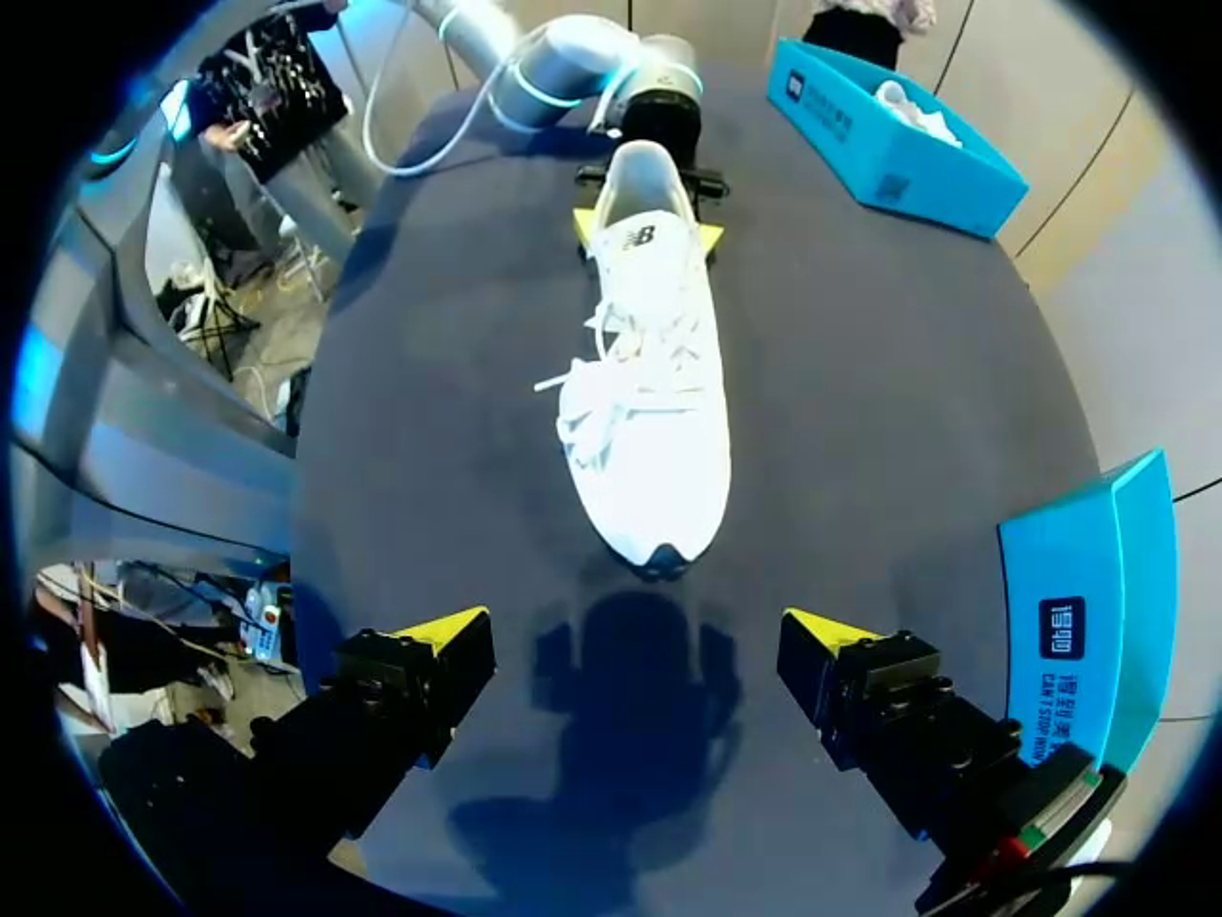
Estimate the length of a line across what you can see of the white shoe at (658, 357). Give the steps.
True size ≈ 8.2 cm
Opposite edges: (571, 367), (717, 352)
Size in the image = √((717 − 571)² + (367 − 352)²) = 147 px
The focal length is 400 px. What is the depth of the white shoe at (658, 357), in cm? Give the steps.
Depth = focal length × true size ÷ size in the image = 400 × 8.2 ÷ 147 = 22.3 cm
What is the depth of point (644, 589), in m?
0.26
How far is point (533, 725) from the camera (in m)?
0.23
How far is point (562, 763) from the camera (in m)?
0.22
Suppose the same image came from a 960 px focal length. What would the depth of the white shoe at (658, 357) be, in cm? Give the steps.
Depth = focal length × true size ÷ size in the image = 960 × 8.2 ÷ 147 = 53.6 cm
